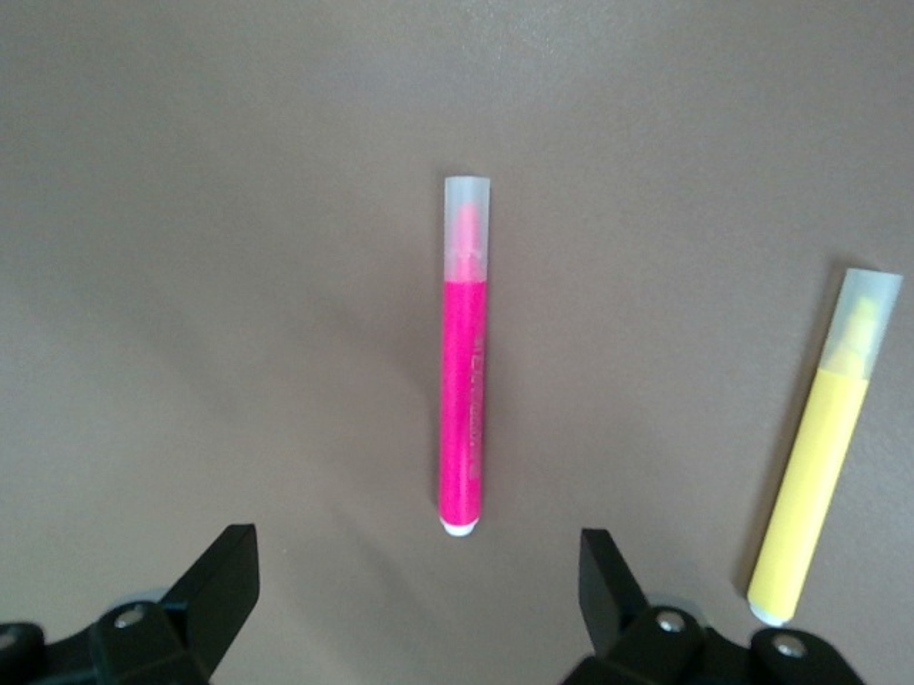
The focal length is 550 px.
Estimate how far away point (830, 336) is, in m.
0.18
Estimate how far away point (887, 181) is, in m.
0.18
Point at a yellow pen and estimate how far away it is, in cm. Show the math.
Pixel: (821, 473)
Endpoints: (764, 621), (875, 271)
Apparent span = sqrt((875 - 764)^2 + (621 - 271)^2) = 367 px
True span: about 13.1 cm
Depth = focal length * true span / apparent span = 550 * 13.1 / 367 = 19.6 cm
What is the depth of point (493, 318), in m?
0.20
